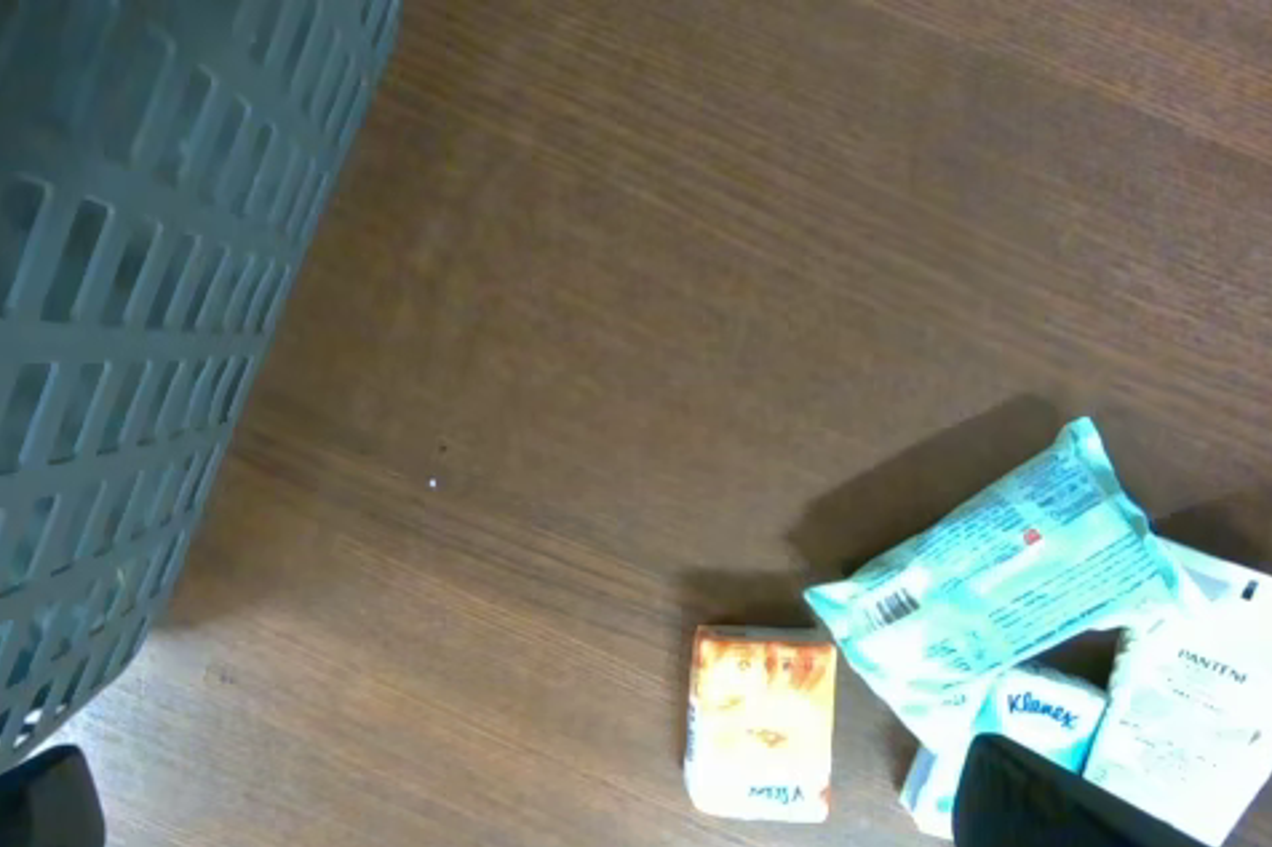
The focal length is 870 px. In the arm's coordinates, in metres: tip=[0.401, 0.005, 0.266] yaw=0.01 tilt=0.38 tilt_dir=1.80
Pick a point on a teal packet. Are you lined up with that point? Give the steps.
Teal packet: at (1040, 565)
Where the gripper would land: (590, 509)
Gap right in the image ~ 0.167 m
Gap up in the image ~ -0.012 m
Image right, in the arm's axes = (cos(yaw), sin(yaw)) = (cos(0.01), sin(0.01)) = (1.000, 0.010)
Image up, in the arm's axes = (-sin(yaw), cos(yaw)) = (-0.010, 1.000)
Move = gap right * image right + gap up * image up = 0.167 * (1.000, 0.010) + (-0.012) * (-0.010, 1.000) = (0.167, -0.010) m
Goal = tip + move = (0.401, 0.005) + (0.167, -0.010) = (0.568, -0.005) m
Distance to move = sqrt(0.167**2 + (-0.010)**2) = 0.167 m
Lined up (within 0.02 m)? 0.167 >= 0.02, so no
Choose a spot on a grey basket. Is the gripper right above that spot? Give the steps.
Grey basket: at (12, 185)
Where the gripper would land: (590, 509)
Gap right in the image ~ -0.100 m
Gap up in the image ~ 0.082 m
Image right, in the arm's axes = (cos(yaw), sin(yaw)) = (cos(0.01), sin(0.01)) = (1.000, 0.010)
Image up, in the arm's axes = (-sin(yaw), cos(yaw)) = (-0.010, 1.000)
Move = gap right * image right + gap up * image up = -0.100 * (1.000, 0.010) + 0.082 * (-0.010, 1.000) = (-0.101, 0.081) m
Goal = tip + move = (0.401, 0.005) + (-0.101, 0.081) = (0.300, 0.086) m
Distance to move = sqrt((-0.101)**2 + 0.081**2) = 0.129 m
Lined up (within 0.02 m)? 0.129 >= 0.02, so no
